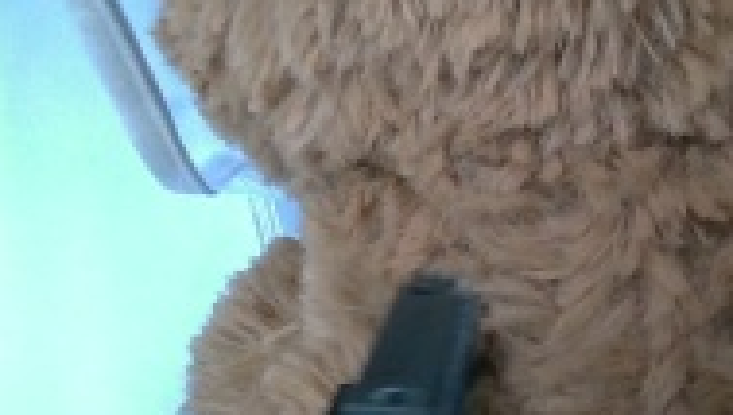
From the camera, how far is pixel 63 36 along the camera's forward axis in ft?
1.140

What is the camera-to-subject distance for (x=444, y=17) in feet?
0.301

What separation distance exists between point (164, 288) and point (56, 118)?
79 millimetres

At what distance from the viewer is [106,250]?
12.48 inches

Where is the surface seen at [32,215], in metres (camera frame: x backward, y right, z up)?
(-0.327, -0.115, -0.004)

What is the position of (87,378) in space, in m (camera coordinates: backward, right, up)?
(-0.303, -0.091, -0.058)

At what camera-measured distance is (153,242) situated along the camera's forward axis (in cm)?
31.4

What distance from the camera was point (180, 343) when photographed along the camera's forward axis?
0.301 m

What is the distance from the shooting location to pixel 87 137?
1.091 ft

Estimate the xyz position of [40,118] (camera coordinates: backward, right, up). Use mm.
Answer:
(-338, -115, 31)

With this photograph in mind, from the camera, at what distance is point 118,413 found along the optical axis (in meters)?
0.297

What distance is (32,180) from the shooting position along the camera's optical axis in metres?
0.331

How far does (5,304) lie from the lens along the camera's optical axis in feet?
1.043
